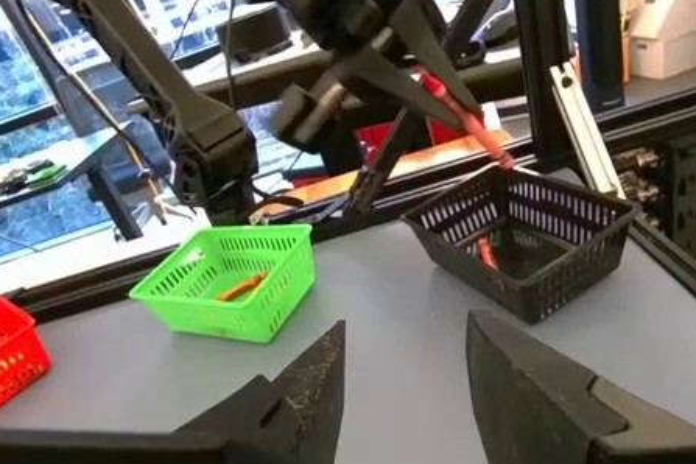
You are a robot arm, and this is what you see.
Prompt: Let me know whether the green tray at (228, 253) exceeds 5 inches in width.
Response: Yes

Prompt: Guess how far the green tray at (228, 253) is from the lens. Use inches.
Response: 21.2 inches

